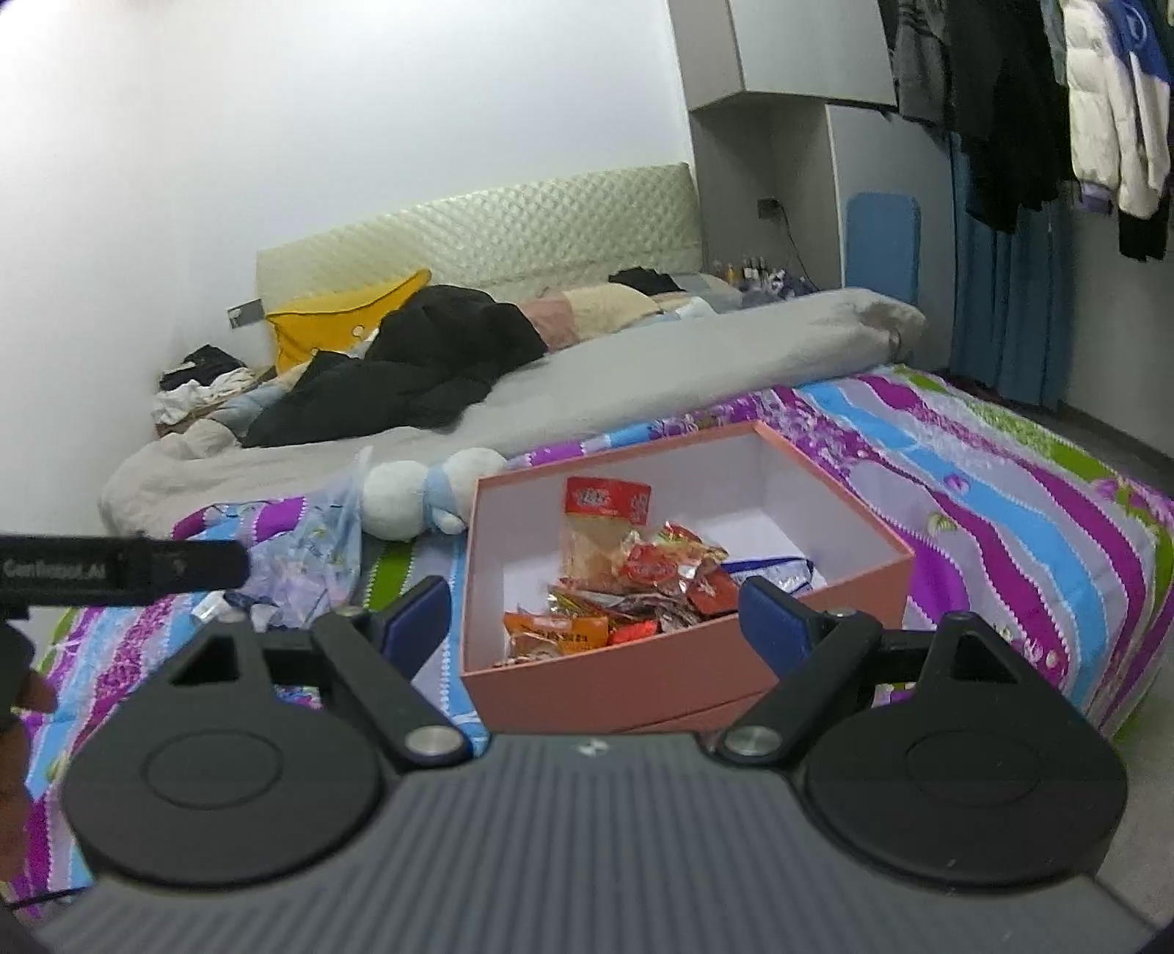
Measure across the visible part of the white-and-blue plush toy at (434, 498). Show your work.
Real span ≈ 8.4 cm
Edges: (429, 468), (440, 532)
Span in the image = √((440 − 429)² + (532 − 468)²) = 65 px
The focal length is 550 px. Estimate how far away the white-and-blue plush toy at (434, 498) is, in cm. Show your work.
Depth = focal length × real span ÷ span in the image = 550 × 8.4 ÷ 65 = 71.1 cm
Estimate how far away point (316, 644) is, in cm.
7.8
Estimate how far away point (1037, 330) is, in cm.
169.6
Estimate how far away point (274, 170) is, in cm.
170.2
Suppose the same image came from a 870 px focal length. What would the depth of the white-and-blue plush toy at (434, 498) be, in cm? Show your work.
Depth = focal length × real span ÷ span in the image = 870 × 8.4 ÷ 65 = 112.4 cm
